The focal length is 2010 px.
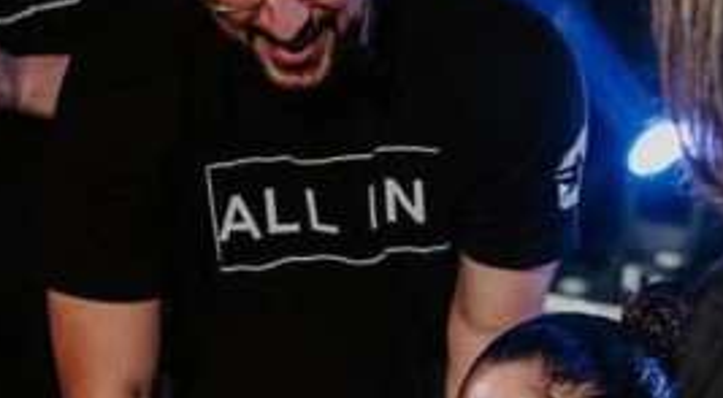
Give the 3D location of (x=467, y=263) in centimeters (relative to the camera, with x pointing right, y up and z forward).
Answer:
(14, -8, 261)

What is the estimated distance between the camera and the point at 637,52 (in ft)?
18.5

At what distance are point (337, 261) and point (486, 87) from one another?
289mm

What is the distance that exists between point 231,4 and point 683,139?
0.83 m

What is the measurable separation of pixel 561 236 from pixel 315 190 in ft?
1.18

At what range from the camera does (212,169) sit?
8.21 ft

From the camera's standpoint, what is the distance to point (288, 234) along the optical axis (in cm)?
252

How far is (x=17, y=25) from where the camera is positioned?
10.4 feet

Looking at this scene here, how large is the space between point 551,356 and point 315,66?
1.53ft

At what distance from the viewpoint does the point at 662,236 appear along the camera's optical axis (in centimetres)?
554

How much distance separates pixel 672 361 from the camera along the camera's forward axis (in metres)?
2.38

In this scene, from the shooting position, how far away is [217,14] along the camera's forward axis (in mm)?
2447

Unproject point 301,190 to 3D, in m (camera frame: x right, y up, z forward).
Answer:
(-0.07, 0.01, 2.51)

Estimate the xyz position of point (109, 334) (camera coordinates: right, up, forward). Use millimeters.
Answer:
(-314, -169, 2533)

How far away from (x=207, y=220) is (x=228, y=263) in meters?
0.06

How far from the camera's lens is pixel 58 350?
8.52 feet

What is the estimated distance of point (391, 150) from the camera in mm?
2519

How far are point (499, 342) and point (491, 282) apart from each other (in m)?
0.30
